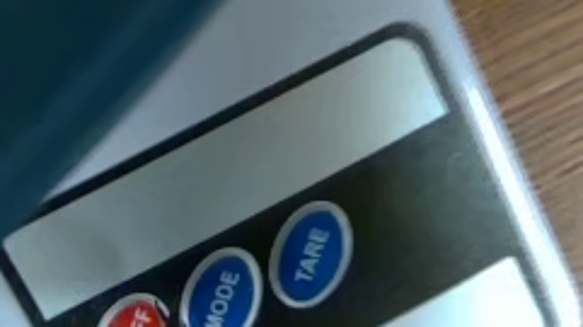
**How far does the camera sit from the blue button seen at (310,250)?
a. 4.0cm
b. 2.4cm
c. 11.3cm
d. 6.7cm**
c.

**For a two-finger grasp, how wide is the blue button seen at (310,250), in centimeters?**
1.1cm

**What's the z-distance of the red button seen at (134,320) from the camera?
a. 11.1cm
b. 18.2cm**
a.

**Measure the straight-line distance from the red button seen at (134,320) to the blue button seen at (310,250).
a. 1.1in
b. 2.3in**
a.

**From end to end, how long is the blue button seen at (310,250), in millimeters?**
16mm

